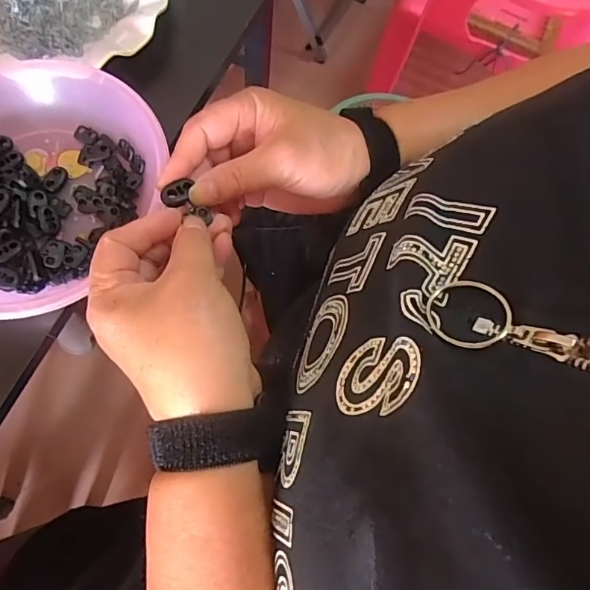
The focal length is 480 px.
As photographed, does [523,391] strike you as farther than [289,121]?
No

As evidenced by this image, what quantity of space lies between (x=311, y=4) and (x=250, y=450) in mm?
1407

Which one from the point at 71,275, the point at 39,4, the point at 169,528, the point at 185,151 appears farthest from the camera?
the point at 39,4

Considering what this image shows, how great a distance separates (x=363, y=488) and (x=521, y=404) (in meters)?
0.055

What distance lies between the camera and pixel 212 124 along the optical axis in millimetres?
272

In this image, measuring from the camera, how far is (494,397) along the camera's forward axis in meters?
0.156

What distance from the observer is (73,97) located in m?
0.345

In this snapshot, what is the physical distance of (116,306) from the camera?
22.5cm

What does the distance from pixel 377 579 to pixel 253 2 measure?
433 millimetres

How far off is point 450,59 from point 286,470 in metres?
1.033

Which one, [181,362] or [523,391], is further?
[181,362]

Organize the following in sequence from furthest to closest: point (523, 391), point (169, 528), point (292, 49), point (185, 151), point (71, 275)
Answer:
point (292, 49), point (71, 275), point (185, 151), point (169, 528), point (523, 391)

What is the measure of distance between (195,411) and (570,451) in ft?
0.443

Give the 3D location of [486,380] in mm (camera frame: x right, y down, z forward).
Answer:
(61, 27, 162)

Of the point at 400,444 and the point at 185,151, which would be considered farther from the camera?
the point at 185,151

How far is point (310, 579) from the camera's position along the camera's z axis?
0.173m

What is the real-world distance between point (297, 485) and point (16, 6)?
432 millimetres

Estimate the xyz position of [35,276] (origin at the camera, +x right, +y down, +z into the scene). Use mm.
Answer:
(-175, -13, 311)

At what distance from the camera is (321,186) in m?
0.279

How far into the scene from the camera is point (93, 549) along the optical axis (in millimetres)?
462

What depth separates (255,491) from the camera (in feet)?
0.688

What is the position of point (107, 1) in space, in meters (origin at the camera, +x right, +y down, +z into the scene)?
(-0.162, -0.253, 0.389)

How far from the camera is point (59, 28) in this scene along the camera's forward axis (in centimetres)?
37.2
